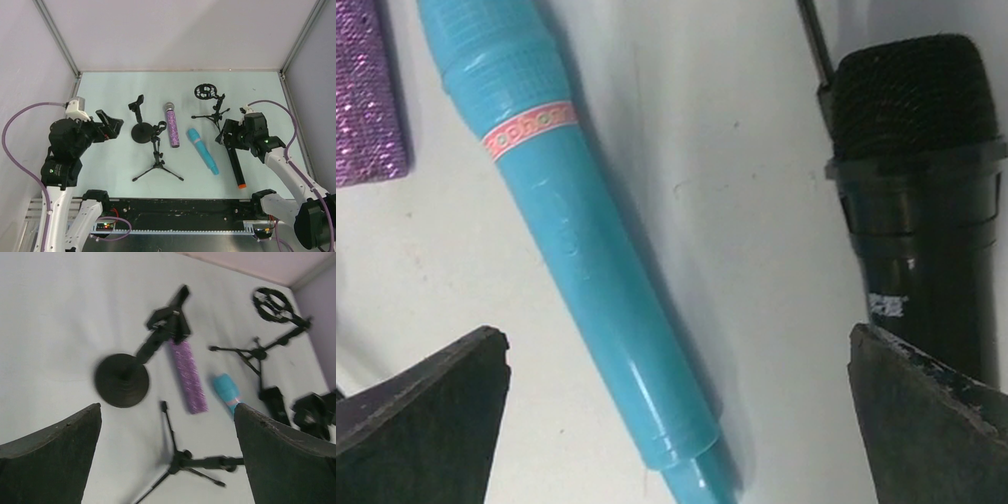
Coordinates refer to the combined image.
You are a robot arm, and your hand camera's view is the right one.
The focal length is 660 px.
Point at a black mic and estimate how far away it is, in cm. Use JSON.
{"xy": [921, 197], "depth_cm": 17.4}
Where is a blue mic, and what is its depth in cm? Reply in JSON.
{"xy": [576, 212], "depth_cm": 23.9}
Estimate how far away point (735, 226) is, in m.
0.25
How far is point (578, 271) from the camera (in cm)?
24.1
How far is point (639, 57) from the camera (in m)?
0.25
